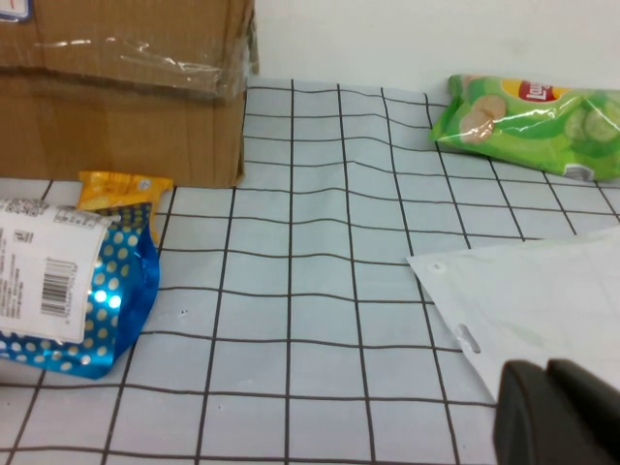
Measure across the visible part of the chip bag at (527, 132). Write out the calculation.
Actual size ≈ 7.7 cm
Edge pixels: (524, 164), (533, 82)
Apparent size = √((533 − 524)² + (164 − 82)²) = 82 px
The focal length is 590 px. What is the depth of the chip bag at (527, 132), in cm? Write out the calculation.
Depth = focal length × actual size / apparent size = 590 × 7.7 / 82 = 55.4 cm
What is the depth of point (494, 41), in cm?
60.2
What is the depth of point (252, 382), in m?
0.36
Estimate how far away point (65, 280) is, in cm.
33.8
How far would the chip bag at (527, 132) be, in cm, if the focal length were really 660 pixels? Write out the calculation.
Depth = focal length × actual size / apparent size = 660 × 7.7 / 82 = 62.0 cm
